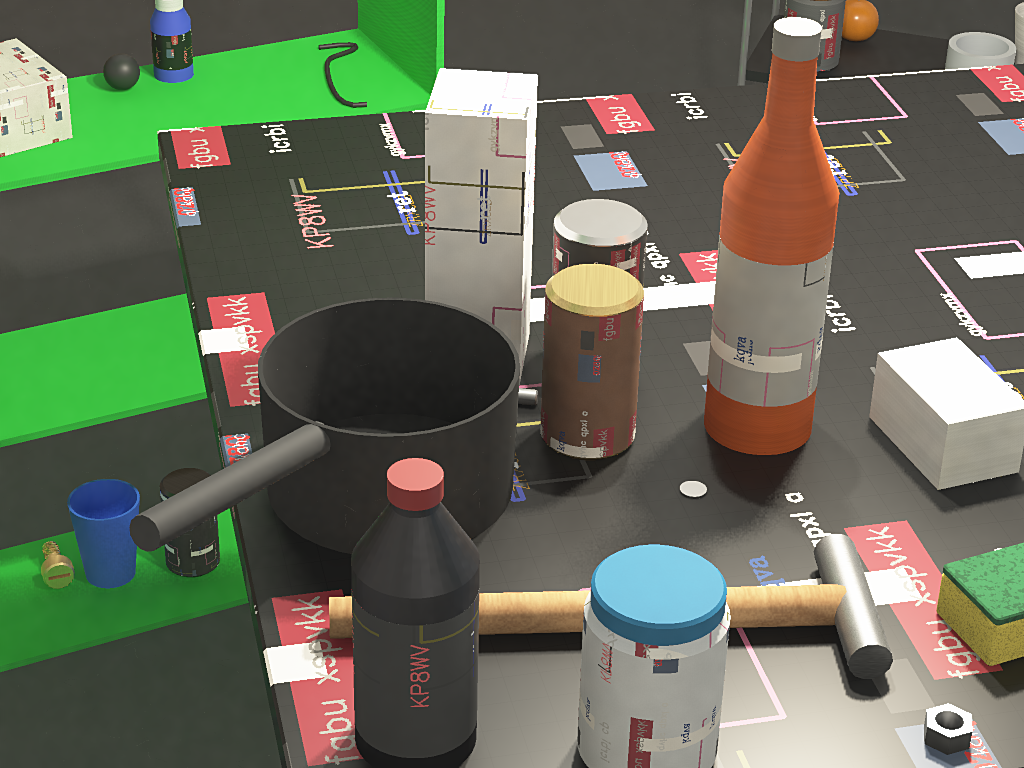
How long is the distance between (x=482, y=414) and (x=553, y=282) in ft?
0.433

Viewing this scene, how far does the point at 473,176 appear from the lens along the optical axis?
1.465 m

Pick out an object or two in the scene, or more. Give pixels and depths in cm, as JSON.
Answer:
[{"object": "bottle", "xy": [415, 628], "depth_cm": 114.6}, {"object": "box", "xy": [948, 413], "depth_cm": 143.2}]

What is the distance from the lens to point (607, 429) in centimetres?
145.7

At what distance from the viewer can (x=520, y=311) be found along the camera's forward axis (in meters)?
1.518

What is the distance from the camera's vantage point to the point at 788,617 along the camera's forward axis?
51.58 inches

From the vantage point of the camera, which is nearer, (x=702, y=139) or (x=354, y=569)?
(x=354, y=569)

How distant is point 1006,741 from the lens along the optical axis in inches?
48.85

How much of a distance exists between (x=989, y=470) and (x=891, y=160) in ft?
1.591

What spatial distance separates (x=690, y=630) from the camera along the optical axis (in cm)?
113.7

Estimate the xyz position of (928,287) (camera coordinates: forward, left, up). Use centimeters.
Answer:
(168.6, -32.7, 7.6)

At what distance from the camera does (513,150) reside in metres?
1.451

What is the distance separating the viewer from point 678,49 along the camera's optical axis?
400.5cm

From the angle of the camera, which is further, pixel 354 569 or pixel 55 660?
pixel 55 660

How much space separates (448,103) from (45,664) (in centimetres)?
125.1

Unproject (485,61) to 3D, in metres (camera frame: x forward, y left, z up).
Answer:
(3.939, 0.049, 0.591)

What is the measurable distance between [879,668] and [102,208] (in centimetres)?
235.7

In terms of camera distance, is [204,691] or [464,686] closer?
[464,686]
